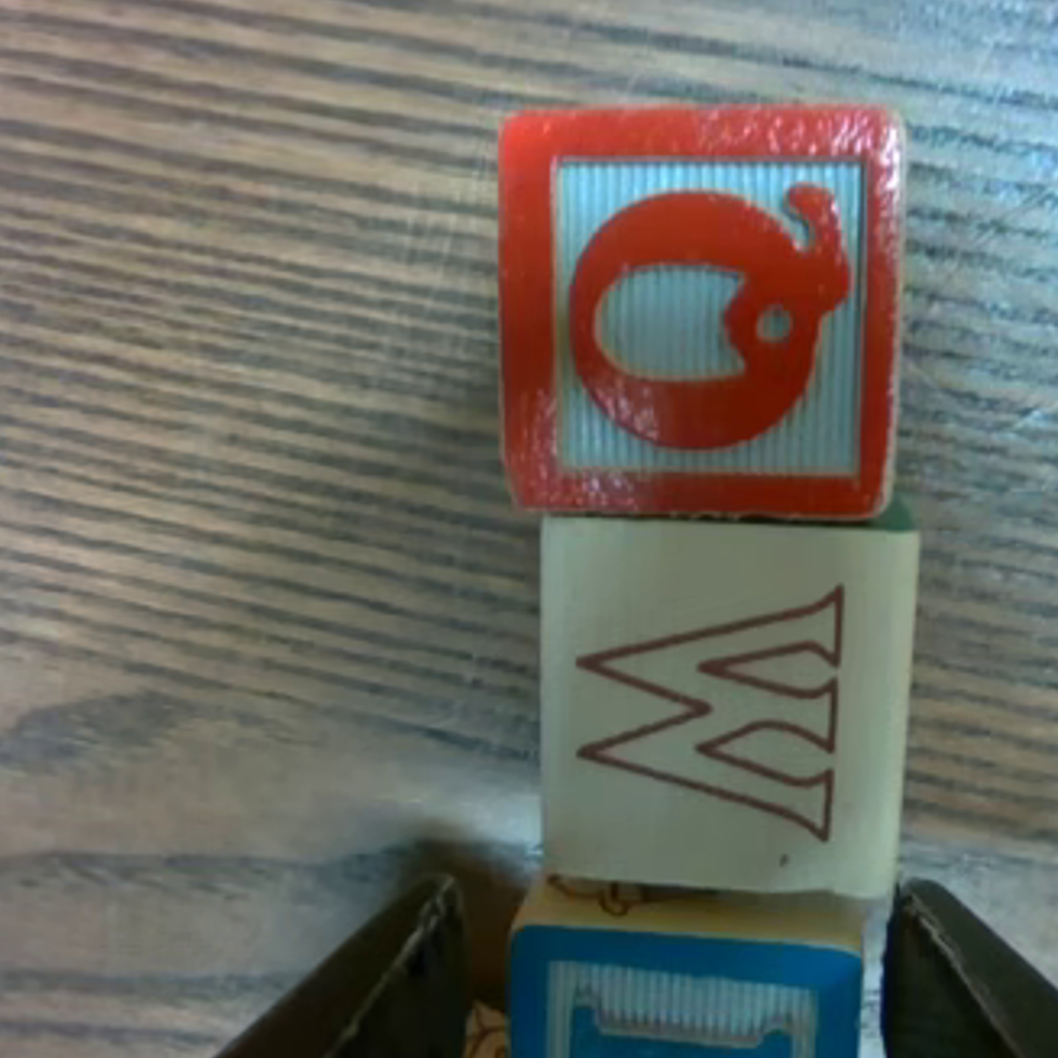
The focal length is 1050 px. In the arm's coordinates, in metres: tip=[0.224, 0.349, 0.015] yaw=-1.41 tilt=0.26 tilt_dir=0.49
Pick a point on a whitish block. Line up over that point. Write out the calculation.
Whitish block: pixel (726, 626)
Going straight down, the gripper lands at: (667, 937)
Offset right in the picture: about 0.005 m
Offset up in the picture: about 0.031 m
Picture right, in the arm's axes = (cos(yaw), sin(yaw)) = (cos(-1.41), sin(-1.41)) = (0.160, -0.987)
Picture up, in the arm's axes = (-sin(yaw), cos(yaw)) = (0.987, 0.160)
Move = offset right * picture right + offset up * picture up = 0.005 * (0.160, -0.987) + 0.031 * (0.987, 0.160) = (0.031, 0.000) m
Target = tip + move = (0.224, 0.349) + (0.031, 0.000) = (0.255, 0.349) m
Length of the move = sqrt(0.031^2 + 0.000^2) = 0.031 m
Already lined up (within 0.02 m)? 0.031 >= 0.02, so no
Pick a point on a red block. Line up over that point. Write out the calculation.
Red block: pixel (697, 218)
Going straight down, the gripper lands at: (667, 937)
Offset right in the picture: about 0.002 m
Offset up in the picture: about 0.061 m
Picture right, in the arm's axes = (cos(yaw), sin(yaw)) = (cos(-1.41), sin(-1.41)) = (0.160, -0.987)
Picture up, in the arm's axes = (-sin(yaw), cos(yaw)) = (0.987, 0.160)
Move = offset right * picture right + offset up * picture up = 0.002 * (0.160, -0.987) + 0.061 * (0.987, 0.160) = (0.061, 0.008) m
Target = tip + move = (0.224, 0.349) + (0.061, 0.008) = (0.285, 0.357) m
Length of the move = sqrt(0.061^2 + 0.008^2) = 0.062 m
Already lined up (within 0.02 m)? 0.062 >= 0.02, so no
